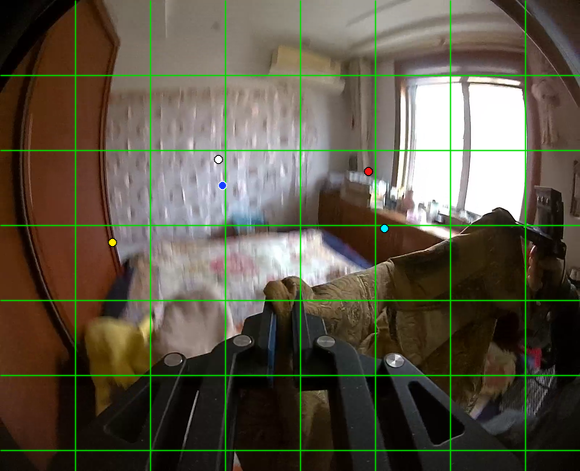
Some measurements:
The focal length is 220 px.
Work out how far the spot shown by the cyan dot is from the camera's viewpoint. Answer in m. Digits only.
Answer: 1.76
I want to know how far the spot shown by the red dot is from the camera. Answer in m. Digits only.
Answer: 2.26
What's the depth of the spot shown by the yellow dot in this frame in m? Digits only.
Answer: 1.02
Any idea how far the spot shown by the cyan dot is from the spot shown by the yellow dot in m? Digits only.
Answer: 1.98
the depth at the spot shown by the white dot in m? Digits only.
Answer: 1.94
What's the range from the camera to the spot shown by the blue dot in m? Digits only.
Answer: 2.05
